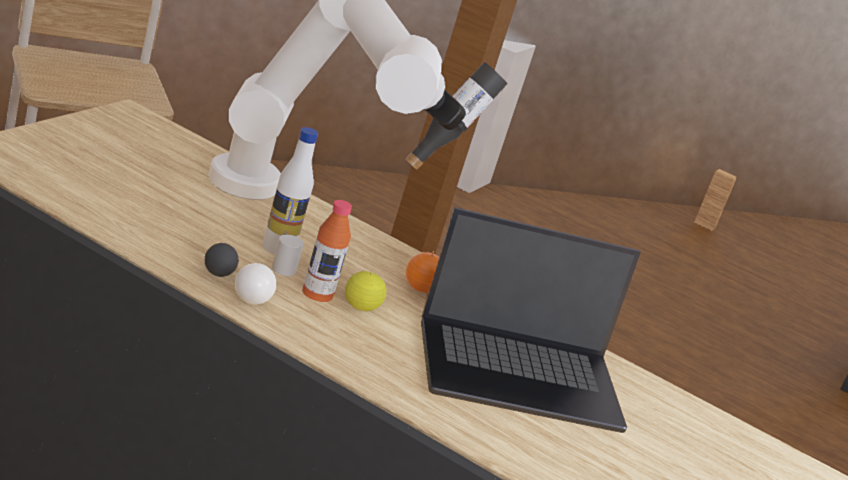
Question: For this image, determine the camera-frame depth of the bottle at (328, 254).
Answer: around 2.18 m

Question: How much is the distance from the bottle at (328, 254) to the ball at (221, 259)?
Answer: around 0.18 m

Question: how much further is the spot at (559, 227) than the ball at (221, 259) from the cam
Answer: around 3.04 m

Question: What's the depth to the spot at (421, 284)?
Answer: around 2.32 m

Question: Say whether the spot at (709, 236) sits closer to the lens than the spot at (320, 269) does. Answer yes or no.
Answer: no

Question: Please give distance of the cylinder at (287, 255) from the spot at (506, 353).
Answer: around 0.41 m

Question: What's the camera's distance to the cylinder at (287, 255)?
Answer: around 2.24 m

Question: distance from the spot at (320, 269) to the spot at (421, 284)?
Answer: around 0.21 m

